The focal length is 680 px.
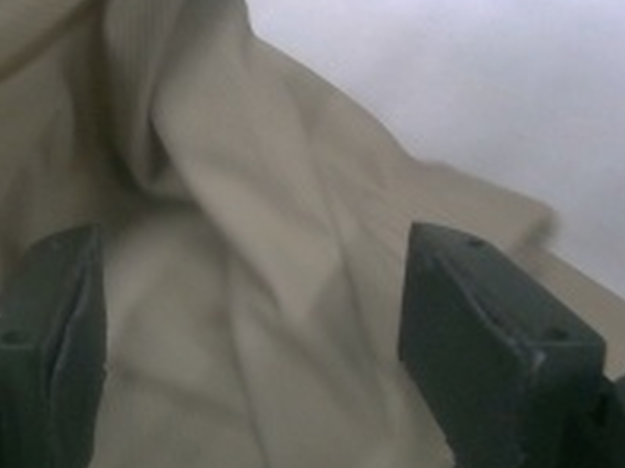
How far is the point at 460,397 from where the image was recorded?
8.4 centimetres

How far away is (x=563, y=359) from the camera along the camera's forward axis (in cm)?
7.3

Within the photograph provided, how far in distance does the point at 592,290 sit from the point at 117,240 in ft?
0.376

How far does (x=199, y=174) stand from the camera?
0.416 ft

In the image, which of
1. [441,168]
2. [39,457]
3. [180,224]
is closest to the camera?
[39,457]

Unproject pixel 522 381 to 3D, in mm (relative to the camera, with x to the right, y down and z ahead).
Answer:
(21, 15, 73)

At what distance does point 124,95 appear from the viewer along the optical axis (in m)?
0.128

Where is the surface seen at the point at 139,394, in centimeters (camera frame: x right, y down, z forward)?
(-3.2, 3.0, 12.2)

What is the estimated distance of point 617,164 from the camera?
207 millimetres

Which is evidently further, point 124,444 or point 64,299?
point 124,444

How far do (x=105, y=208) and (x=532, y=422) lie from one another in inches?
4.02

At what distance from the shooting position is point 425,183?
177 millimetres

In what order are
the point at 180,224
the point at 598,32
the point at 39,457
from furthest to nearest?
the point at 598,32 > the point at 180,224 > the point at 39,457

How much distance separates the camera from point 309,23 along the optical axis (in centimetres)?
22.1

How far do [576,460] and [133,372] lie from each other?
0.256 feet

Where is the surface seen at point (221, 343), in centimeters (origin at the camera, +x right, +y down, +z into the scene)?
(-1.8, 2.1, 12.9)

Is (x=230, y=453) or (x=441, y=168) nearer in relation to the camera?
(x=230, y=453)

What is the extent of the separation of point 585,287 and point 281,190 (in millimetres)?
87

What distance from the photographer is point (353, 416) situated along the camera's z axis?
4.65 inches

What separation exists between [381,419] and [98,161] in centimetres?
7.9

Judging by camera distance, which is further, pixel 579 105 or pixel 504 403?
pixel 579 105

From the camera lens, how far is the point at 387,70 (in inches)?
8.43

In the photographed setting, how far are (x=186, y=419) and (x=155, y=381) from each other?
0.010 meters
